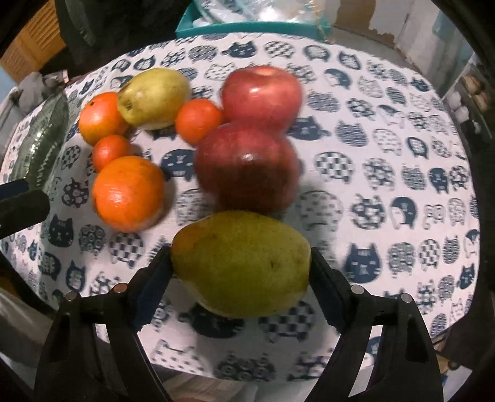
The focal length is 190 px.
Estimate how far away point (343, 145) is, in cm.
17.0
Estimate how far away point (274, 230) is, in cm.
9.5
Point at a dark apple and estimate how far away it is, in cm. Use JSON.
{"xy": [247, 167], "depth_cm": 10.5}
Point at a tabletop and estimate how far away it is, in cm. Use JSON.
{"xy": [387, 161], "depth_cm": 15.9}
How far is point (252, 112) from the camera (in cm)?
13.2
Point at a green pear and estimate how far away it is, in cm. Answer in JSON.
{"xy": [241, 263], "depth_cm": 8.4}
